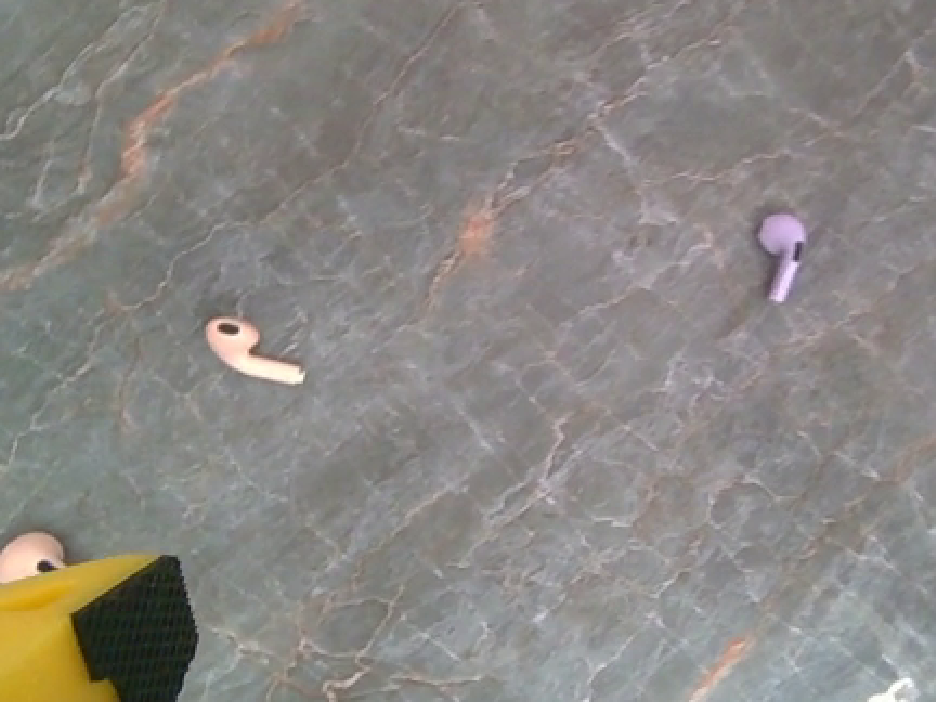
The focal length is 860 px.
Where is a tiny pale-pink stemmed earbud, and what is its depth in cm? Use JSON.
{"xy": [232, 336], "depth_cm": 26.0}
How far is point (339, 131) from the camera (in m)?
0.293
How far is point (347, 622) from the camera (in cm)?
26.3
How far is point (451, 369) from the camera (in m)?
0.286
